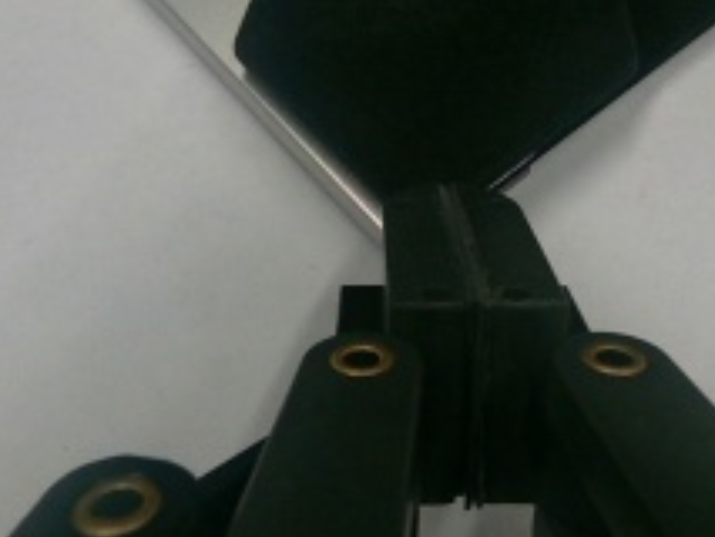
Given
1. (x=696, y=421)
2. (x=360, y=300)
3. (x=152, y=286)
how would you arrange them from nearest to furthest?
(x=696, y=421)
(x=360, y=300)
(x=152, y=286)

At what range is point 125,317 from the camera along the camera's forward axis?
11.3 cm

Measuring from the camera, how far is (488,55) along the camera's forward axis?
11.7 cm

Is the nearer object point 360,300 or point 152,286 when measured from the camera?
point 360,300

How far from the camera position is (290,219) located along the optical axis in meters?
0.119

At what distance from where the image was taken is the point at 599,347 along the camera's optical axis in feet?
0.251

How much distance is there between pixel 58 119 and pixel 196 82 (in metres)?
0.025

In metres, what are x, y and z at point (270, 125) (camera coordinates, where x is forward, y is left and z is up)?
(0.124, 0.015, 0.024)

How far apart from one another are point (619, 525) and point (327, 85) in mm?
81

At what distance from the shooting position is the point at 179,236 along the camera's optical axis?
0.391ft

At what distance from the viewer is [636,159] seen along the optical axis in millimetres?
121

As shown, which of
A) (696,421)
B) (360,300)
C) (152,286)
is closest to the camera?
(696,421)

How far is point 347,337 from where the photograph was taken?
0.262 feet

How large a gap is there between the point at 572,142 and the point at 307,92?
45 mm

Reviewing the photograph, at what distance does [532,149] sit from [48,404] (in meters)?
0.082

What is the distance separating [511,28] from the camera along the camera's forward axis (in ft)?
0.390

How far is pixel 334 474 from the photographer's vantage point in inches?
2.38

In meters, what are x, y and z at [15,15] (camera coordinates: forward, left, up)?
(0.144, 0.066, 0.049)

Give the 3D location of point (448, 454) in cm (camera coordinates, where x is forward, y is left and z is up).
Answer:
(8.3, -1.0, -2.1)

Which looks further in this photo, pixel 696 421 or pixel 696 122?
pixel 696 122

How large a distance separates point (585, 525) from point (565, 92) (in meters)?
0.077

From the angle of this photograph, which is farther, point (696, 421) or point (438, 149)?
point (438, 149)
